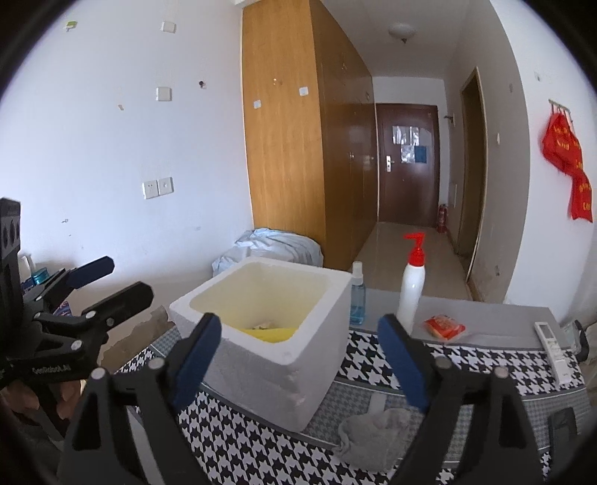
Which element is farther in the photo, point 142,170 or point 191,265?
point 191,265

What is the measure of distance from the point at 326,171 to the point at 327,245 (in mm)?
485

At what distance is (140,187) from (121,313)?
3.438 ft

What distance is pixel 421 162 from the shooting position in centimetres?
291.5

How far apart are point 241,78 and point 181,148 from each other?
75.5 centimetres

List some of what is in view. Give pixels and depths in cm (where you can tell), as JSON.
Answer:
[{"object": "crumpled grey cloth", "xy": [373, 437], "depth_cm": 18.5}, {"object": "white pump bottle", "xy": [410, 291], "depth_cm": 32.1}, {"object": "small blue spray bottle", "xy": [357, 302], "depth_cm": 40.7}, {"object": "red packet", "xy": [446, 327], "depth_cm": 33.9}, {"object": "white foam box", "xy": [269, 336], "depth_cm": 30.7}, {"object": "white remote", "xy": [552, 347]}]

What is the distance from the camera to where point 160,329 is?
3.403 feet

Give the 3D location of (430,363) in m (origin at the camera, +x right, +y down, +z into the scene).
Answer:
(0.049, 0.041, 0.068)

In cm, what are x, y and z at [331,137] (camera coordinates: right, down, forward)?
(21.1, -76.0, 134.3)

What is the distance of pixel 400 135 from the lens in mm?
2905

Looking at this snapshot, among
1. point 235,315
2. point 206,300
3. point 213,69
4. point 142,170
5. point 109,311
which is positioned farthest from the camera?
point 213,69

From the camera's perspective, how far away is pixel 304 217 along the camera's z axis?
1.470 meters

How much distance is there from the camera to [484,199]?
4.517 ft

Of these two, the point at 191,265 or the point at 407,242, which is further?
the point at 407,242

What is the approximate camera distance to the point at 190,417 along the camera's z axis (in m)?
0.236

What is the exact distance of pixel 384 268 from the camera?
2.124 meters

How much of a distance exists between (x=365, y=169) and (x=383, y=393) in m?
2.549

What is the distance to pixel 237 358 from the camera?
0.193 m
